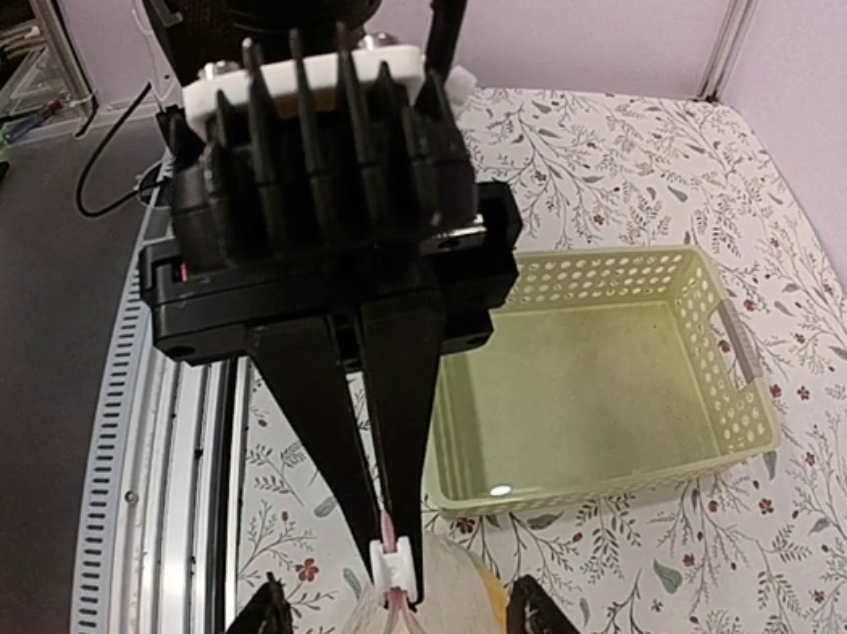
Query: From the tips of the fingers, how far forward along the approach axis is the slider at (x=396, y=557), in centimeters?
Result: Around 2.3 cm.
